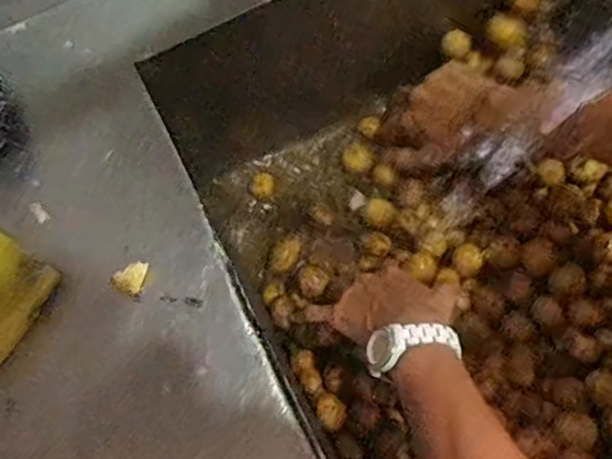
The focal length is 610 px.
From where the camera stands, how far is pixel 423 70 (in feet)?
2.026

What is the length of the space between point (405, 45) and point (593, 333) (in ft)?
1.036

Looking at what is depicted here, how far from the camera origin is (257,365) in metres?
0.344

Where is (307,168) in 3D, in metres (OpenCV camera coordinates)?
(0.001, -0.063, 0.631)

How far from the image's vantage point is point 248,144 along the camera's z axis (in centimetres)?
63.0

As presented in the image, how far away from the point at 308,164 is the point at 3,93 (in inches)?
12.39

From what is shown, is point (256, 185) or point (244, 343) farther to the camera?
point (256, 185)

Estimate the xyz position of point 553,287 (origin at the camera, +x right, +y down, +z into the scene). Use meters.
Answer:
(0.208, 0.049, 0.521)

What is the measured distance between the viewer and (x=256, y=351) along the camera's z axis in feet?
1.136

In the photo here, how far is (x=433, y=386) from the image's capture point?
360 millimetres

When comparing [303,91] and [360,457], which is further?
[303,91]

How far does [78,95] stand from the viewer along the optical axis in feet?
1.372

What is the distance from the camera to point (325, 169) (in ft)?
2.078

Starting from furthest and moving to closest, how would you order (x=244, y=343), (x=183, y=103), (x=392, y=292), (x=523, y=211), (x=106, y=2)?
1. (x=183, y=103)
2. (x=523, y=211)
3. (x=392, y=292)
4. (x=106, y=2)
5. (x=244, y=343)

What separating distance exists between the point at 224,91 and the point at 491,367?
360 mm

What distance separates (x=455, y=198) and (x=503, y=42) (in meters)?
0.155

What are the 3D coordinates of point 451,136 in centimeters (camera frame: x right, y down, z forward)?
(12.6, -8.1, 53.4)

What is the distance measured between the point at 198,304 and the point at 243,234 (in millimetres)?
255

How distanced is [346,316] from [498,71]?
28.8cm

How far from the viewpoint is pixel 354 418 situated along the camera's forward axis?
0.489 m

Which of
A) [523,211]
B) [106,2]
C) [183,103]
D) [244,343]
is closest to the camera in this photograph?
[244,343]

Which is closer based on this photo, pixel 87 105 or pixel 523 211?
pixel 87 105

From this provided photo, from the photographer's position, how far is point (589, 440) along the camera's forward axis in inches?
18.65
